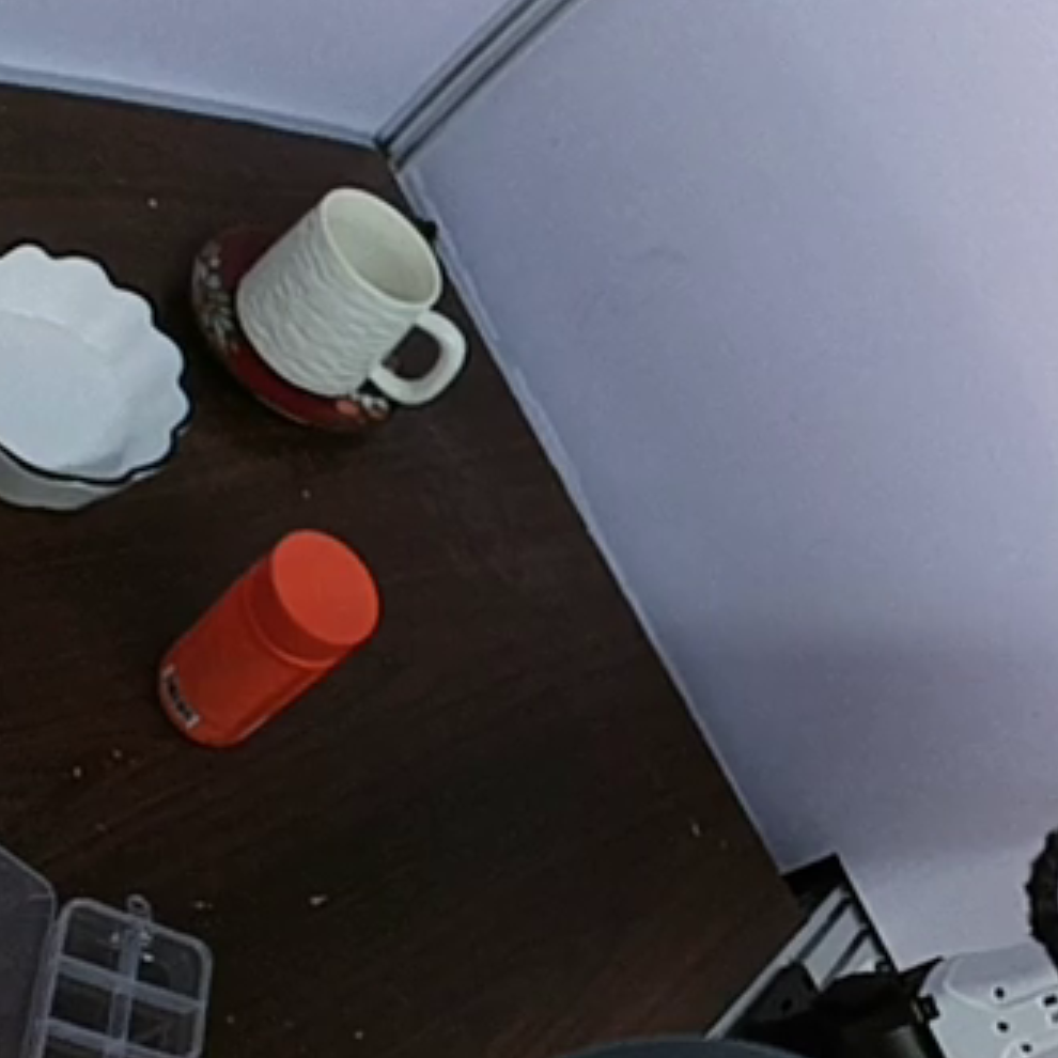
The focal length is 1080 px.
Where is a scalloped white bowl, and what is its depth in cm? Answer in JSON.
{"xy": [52, 402], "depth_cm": 45.8}
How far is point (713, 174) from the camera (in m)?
0.769
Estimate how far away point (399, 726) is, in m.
0.556
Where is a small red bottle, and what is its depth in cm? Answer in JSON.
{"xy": [296, 613], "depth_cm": 39.6}
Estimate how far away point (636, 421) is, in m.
0.833
